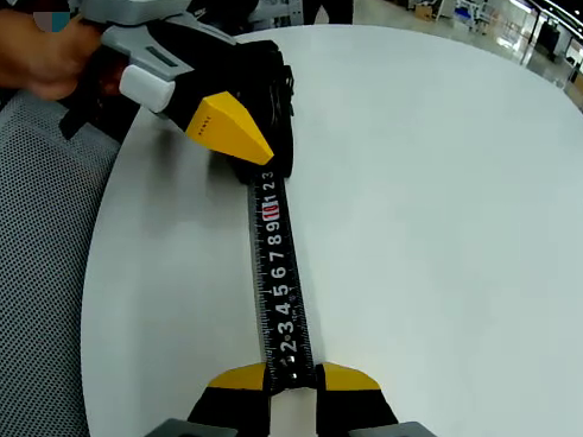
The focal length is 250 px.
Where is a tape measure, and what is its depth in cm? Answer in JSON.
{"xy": [290, 367], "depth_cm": 10.3}
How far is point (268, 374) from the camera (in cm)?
9.7
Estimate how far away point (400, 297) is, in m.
0.138
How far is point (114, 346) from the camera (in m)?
0.132
